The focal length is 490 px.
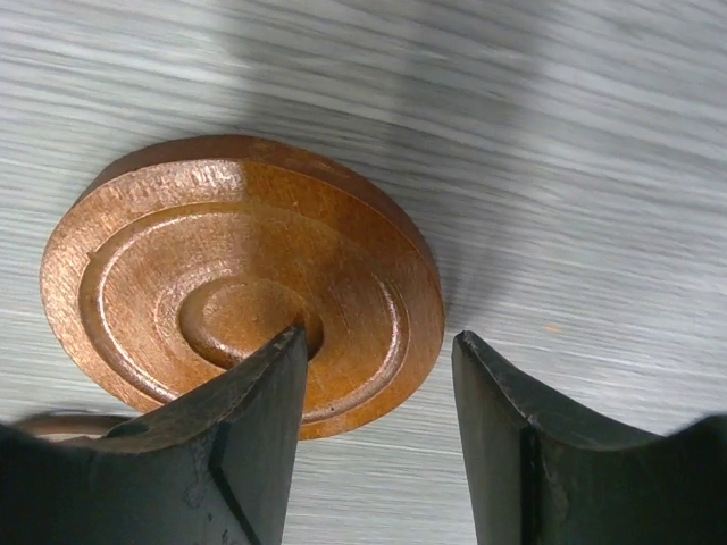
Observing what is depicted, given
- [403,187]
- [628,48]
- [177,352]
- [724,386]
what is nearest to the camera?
[628,48]

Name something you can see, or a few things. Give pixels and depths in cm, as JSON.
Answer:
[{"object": "lone coaster", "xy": [231, 273], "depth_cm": 13.0}]

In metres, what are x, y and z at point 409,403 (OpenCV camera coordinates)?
(0.017, 0.049, 0.180)

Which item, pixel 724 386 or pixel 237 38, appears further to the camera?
pixel 724 386

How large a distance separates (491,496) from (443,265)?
0.211 feet

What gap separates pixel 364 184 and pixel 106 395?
0.126 m

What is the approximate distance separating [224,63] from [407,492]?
197 millimetres

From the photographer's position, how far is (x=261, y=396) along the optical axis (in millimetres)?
95

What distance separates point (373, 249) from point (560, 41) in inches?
2.43

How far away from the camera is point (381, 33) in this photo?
0.099m

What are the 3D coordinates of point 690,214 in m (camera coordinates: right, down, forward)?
(0.087, -0.016, 0.125)

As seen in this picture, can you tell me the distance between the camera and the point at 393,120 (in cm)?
11.1

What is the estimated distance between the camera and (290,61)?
0.102 metres

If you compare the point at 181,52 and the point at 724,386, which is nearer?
the point at 181,52

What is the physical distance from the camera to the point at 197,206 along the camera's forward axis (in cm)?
11.7

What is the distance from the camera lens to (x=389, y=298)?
13.4 centimetres

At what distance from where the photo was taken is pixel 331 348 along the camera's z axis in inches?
5.74

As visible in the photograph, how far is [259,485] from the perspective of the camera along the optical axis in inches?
3.69
